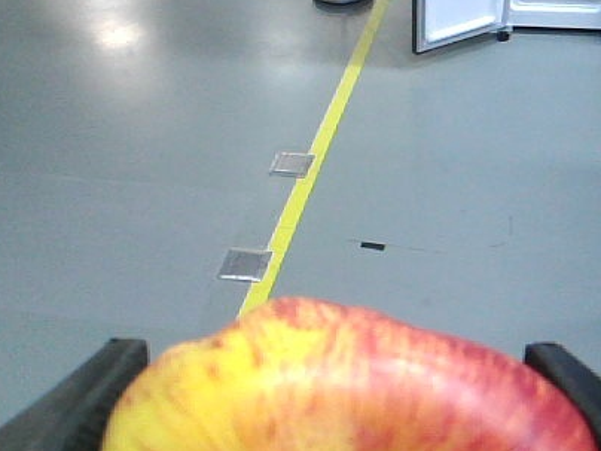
[INFO] the point at column 314, row 182 ↔ the point at column 128, row 76 distance (meters): 1.00
[INFO] camera range to the point at column 247, row 60 (meters): 2.74
[INFO] sensor-to-point at column 128, row 76 distance (meters): 2.73
[INFO] point-to-point distance the point at column 34, row 45–the point at column 270, row 304 (meters): 3.18
[INFO] depth reading for the point at column 249, row 124 (meters): 2.40
[INFO] the point at column 34, row 45 camera depth (meters): 3.01
[INFO] closest between the point at column 314, row 182 and the point at column 270, row 304: point at column 270, row 304
[INFO] the point at column 458, row 288 camera range (meters): 1.74
